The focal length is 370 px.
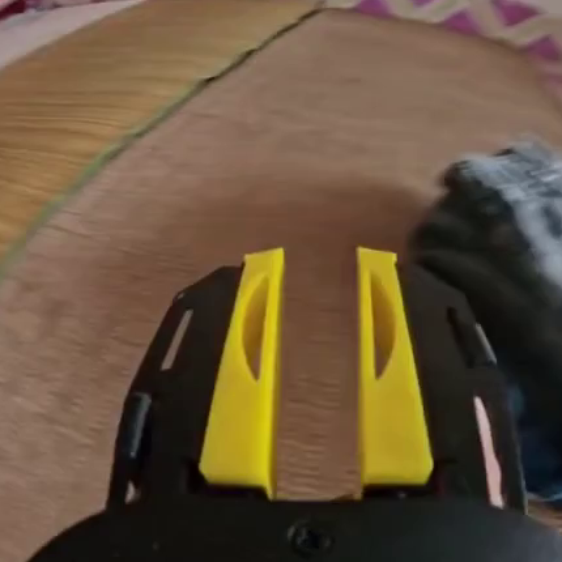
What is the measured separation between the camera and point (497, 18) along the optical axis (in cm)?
128.1

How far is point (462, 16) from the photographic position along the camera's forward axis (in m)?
1.34

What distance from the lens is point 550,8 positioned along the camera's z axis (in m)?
1.13

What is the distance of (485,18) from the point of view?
1.30 m

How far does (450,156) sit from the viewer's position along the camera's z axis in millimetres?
660
